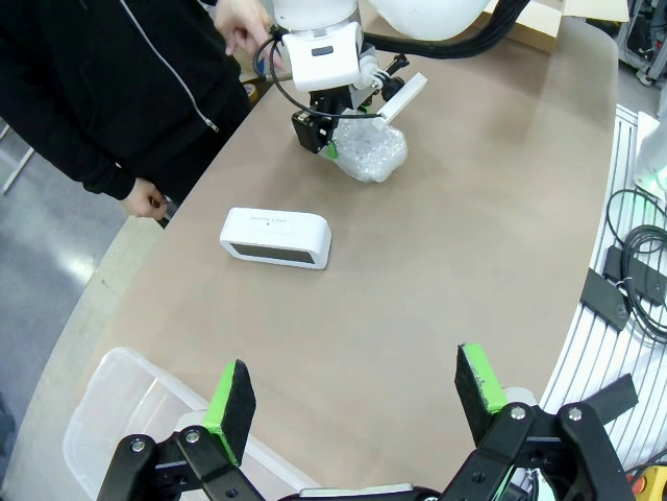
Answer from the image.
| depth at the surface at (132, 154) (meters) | 0.62 |
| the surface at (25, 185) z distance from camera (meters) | 2.04 |
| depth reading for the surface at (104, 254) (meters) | 1.67 |
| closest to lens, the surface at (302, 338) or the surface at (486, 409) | surface at (486, 409) |
